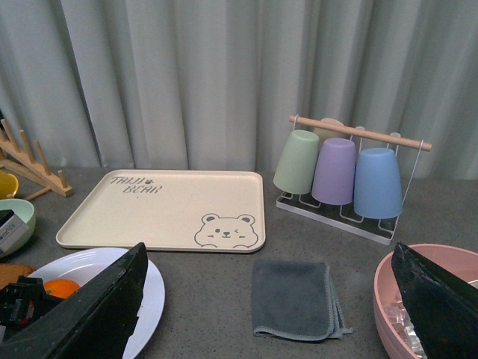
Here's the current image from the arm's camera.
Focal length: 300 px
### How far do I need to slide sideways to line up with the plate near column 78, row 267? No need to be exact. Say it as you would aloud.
Two hundred fifty-four millimetres left.

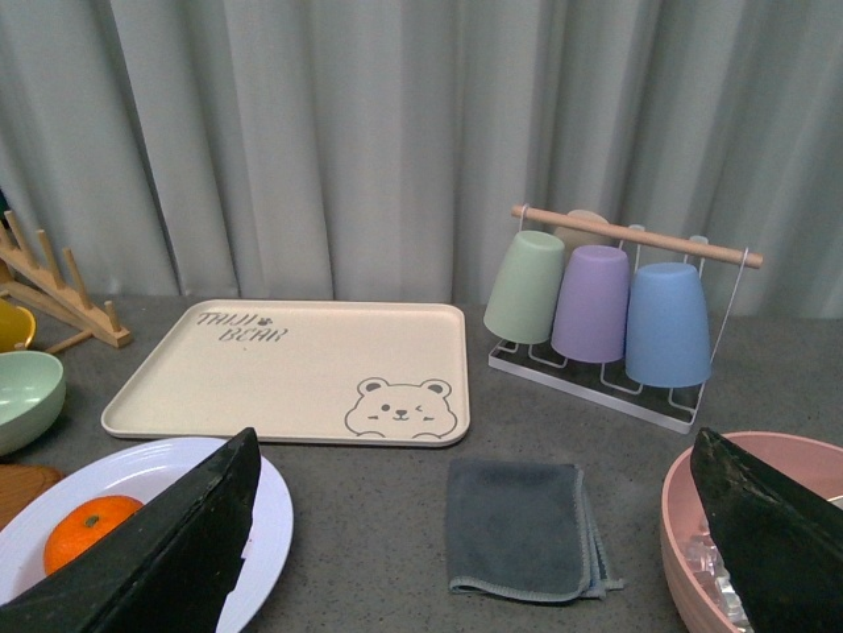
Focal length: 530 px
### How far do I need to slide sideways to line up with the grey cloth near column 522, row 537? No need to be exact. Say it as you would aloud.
Seventy-two millimetres right.

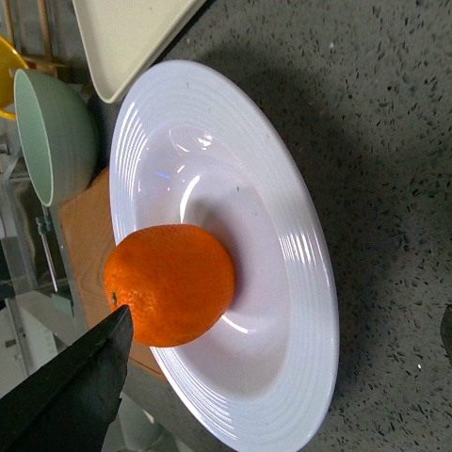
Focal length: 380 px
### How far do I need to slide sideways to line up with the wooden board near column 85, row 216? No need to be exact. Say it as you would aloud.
Two hundred three millimetres left.

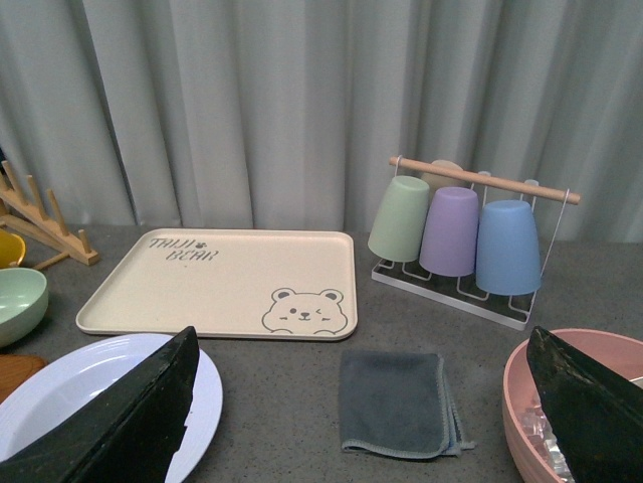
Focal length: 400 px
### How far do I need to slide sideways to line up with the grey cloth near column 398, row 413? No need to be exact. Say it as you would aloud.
Seventy-one millimetres right.

